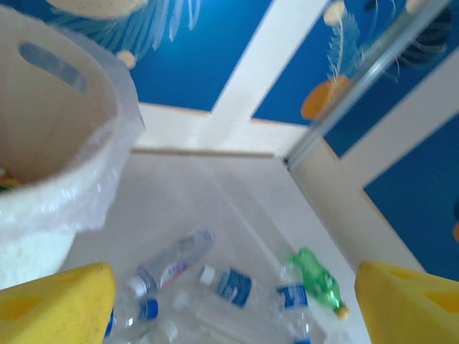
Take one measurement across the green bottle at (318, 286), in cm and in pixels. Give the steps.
Actual size: about 6.1 cm
Edges: (310, 294), (332, 276)
Size in pixels = sqrt((332 - 310)^2 + (294 - 276)^2) = 28 px
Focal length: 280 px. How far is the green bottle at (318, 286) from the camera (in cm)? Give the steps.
Distance = focal length * actual size / size in pixels = 280 * 6.1 / 28 = 61.0 cm
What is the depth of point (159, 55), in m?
0.517
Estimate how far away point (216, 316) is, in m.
0.448
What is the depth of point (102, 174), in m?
0.232
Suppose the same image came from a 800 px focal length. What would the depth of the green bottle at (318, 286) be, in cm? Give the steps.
Distance = focal length * actual size / size in pixels = 800 * 6.1 / 28 = 174.3 cm
